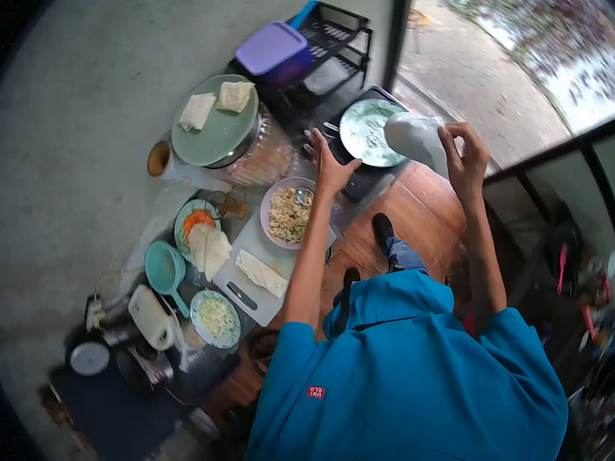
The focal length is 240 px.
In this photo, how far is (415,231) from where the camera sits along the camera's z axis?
131.2 cm

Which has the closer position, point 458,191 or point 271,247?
point 458,191

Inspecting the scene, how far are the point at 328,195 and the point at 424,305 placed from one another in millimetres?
311

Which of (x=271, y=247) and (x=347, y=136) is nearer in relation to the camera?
(x=347, y=136)

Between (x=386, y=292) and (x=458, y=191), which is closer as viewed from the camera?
(x=458, y=191)

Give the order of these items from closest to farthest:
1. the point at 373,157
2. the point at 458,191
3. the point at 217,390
the point at 458,191
the point at 373,157
the point at 217,390

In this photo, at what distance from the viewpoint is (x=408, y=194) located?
4.443 ft

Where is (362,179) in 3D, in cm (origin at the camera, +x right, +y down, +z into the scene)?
(15.5, -14.5, 64.4)

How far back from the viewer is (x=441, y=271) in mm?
1283

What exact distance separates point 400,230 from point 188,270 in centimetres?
114.7

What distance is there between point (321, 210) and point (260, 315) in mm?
460

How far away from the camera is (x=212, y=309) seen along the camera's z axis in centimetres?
74.5

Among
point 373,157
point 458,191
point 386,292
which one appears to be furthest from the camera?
point 373,157

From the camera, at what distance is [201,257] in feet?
2.399

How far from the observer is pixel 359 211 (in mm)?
665

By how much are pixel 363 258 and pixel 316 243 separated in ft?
3.495

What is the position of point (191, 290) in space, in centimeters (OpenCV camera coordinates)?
(-43.6, 21.9, 78.7)

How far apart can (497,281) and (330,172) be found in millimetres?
371

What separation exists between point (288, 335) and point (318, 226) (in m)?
0.198

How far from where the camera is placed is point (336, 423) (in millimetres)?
185

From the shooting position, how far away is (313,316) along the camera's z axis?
1.286 feet

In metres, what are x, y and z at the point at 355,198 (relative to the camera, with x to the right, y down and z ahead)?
(0.135, -0.092, 0.657)

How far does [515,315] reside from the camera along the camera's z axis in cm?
23.7
